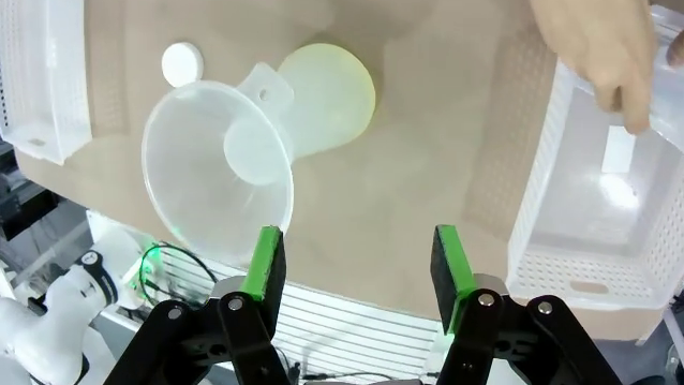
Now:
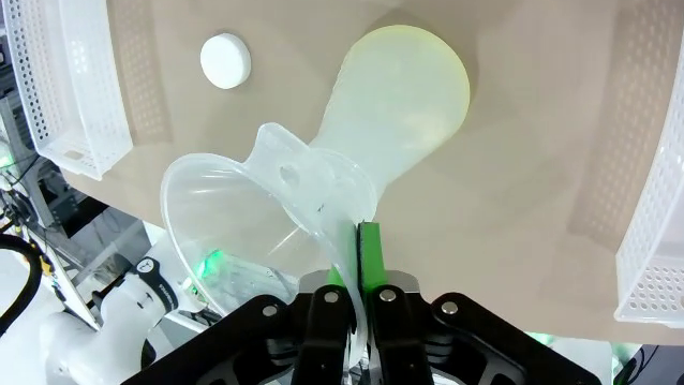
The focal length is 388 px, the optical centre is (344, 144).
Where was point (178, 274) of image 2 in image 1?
[120, 267]
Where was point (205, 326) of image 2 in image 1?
[141, 325]
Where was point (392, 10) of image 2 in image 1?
[320, 32]
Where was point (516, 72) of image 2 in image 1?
[414, 84]
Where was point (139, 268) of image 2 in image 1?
[84, 260]
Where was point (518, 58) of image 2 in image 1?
[416, 73]
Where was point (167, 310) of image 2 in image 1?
[107, 302]
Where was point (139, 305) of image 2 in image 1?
[83, 293]
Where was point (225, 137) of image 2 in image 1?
hidden
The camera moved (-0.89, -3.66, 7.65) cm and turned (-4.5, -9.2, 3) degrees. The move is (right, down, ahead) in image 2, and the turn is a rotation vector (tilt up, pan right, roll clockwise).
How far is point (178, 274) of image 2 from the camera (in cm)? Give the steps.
Match in image 1: (120, 267)
Lens distortion: too large to triangulate
Depth by eye ≈ 69.0 cm
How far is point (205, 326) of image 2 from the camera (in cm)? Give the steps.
Match in image 1: (141, 325)
Lens distortion: too large to triangulate
Depth by eye ≈ 83.9 cm
